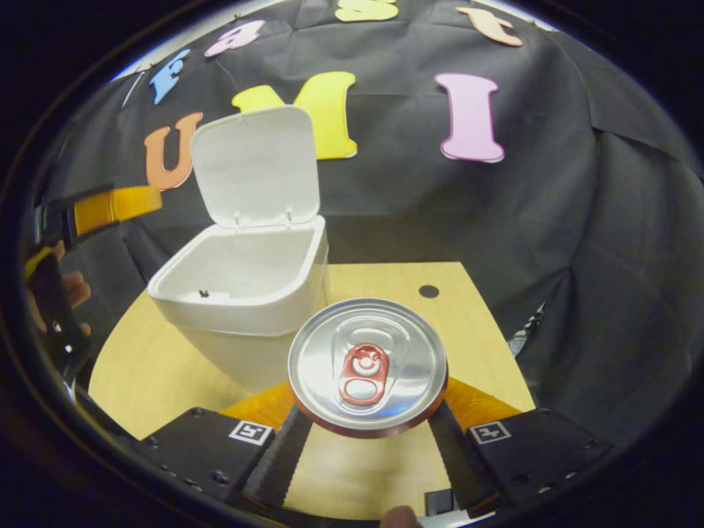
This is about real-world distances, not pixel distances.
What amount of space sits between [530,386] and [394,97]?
134.7cm

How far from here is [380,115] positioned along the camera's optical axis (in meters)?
0.44

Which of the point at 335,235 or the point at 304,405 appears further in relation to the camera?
the point at 335,235

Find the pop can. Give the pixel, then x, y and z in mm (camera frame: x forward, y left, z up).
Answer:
(367,364), at (93, -6, -50)

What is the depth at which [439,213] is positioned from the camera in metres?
0.56

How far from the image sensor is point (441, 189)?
516 mm

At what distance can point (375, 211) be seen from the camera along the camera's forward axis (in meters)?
0.57

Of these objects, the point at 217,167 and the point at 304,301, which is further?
the point at 217,167

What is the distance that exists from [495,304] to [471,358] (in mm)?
399

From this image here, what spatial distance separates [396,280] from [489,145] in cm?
46.1

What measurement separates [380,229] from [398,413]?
0.56 m

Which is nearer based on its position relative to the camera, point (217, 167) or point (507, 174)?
point (217, 167)

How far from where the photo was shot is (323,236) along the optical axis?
0.959 feet

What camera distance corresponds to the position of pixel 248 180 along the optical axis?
28.2 cm

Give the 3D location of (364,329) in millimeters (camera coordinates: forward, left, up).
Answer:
(105, -5, -35)

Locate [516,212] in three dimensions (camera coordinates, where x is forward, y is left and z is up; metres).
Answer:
(0.505, -0.441, 0.165)

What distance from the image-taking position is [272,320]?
0.20m

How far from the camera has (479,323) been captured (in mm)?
459
